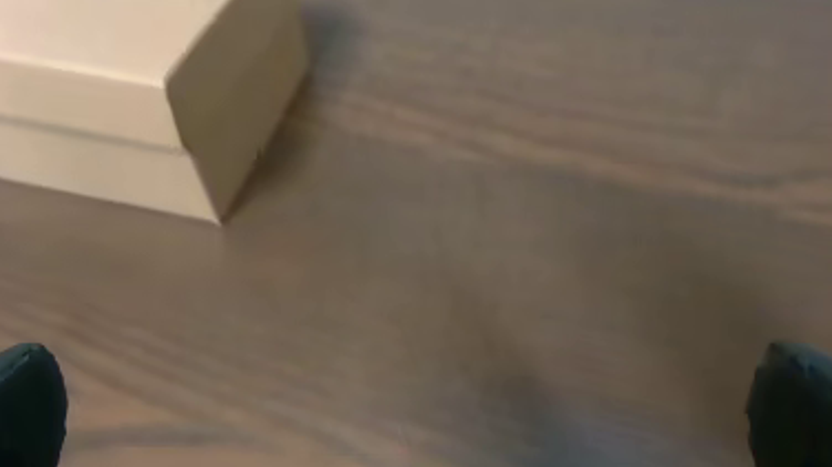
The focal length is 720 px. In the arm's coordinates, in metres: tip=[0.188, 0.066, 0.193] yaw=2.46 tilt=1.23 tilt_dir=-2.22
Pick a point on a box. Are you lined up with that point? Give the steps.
Box: at (89, 40)
Spot straight below the gripper: below the picture
Offset right in the picture: about -0.150 m
Offset up in the picture: about 0.222 m
Picture right, in the arm's axes = (cos(yaw), sin(yaw)) = (cos(2.46), sin(2.46)) = (-0.777, 0.630)
Picture up, in the arm's axes = (-sin(yaw), cos(yaw)) = (-0.630, -0.777)
Move = offset right * picture right + offset up * picture up = -0.150 * (-0.777, 0.630) + 0.222 * (-0.630, -0.777) = (-0.023, -0.267) m
New position = tip + move = (0.188, 0.066) + (-0.023, -0.267) = (0.165, -0.201) m
Length of the move = sqrt((-0.023)^2 + (-0.267)^2) = 0.268 m
Lined up (within 0.02 m)? 0.268 >= 0.02, so no
